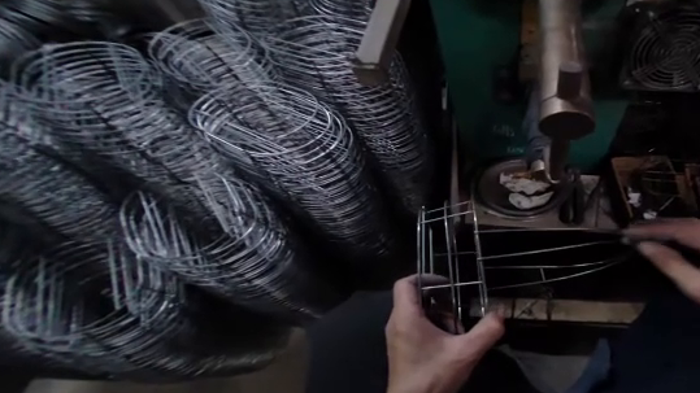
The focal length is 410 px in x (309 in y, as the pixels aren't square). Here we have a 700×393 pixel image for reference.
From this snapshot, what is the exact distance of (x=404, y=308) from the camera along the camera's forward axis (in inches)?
14.02

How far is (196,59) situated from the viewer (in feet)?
2.61

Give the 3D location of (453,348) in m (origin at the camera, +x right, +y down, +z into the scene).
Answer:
(0.078, 0.157, 0.324)

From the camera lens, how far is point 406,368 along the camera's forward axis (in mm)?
330

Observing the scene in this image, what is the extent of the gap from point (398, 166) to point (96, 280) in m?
0.52

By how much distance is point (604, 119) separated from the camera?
0.70 meters

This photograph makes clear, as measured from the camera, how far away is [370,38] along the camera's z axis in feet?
1.40

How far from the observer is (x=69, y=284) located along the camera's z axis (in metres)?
0.81

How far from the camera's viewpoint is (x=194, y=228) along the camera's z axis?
0.82 metres

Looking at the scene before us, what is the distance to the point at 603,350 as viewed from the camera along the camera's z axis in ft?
2.34

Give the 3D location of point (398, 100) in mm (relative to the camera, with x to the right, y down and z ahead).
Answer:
(74, -206, 676)

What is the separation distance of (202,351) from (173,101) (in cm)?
56.2

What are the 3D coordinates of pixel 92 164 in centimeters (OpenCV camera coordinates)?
(-37.2, -7.5, 86.3)

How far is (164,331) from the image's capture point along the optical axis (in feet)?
2.64

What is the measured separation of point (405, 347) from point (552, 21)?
374mm

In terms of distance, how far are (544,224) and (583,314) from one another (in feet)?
0.85
